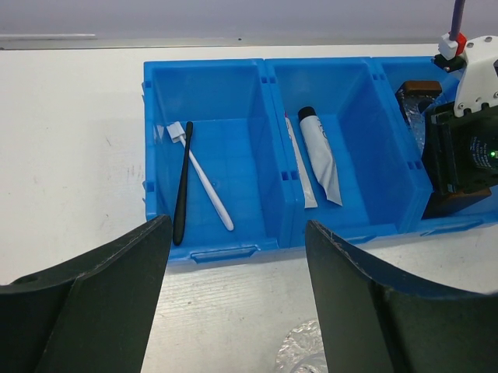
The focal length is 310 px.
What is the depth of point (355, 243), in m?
0.393
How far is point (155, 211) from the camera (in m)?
0.292
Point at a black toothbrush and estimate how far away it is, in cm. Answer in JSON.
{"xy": [180, 210], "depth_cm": 39.7}
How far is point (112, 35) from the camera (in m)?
0.542
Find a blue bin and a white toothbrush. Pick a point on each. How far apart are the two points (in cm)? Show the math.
Blue bin: at (220, 95), depth ≈ 42.4 cm
White toothbrush: at (175, 130), depth ≈ 44.1 cm
Offset in the image plane ≈ 8.0 cm
Depth offset = 44.1 − 42.4 = 1.7 cm
Distance = √(offset in the image plane² + depth offset²) = √(8.0² + 1.7²) = 8.2 cm
